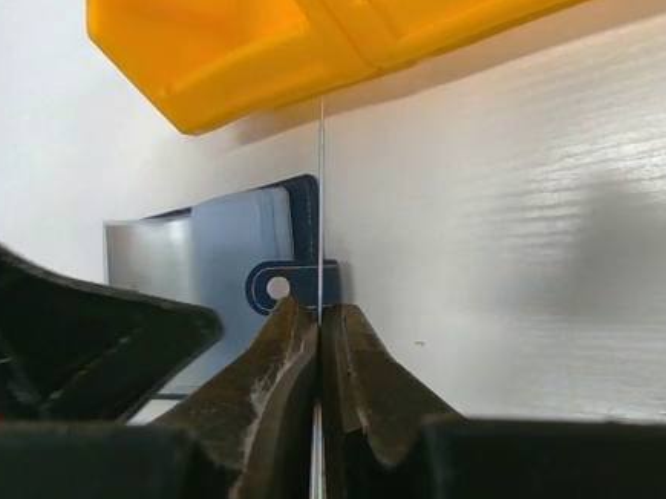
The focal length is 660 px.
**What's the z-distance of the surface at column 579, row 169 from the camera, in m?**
0.217 metres

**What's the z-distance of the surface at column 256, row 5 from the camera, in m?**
0.327 metres

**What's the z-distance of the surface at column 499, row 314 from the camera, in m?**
0.236 metres

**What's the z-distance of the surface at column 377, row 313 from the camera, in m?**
0.274 metres

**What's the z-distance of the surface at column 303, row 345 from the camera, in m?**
0.119 metres

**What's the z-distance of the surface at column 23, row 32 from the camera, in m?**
0.530 metres

